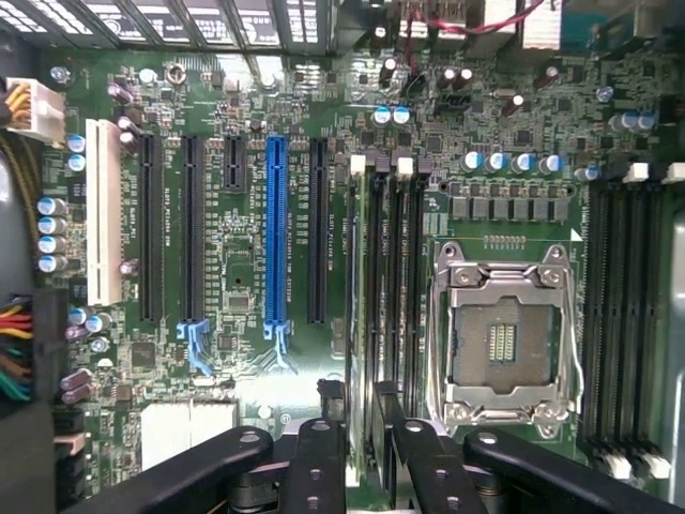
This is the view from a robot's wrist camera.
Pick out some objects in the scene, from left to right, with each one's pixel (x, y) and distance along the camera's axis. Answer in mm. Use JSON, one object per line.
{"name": "white cable connector", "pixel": [46, 124], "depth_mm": 191}
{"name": "green motherboard", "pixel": [289, 235], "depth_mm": 213}

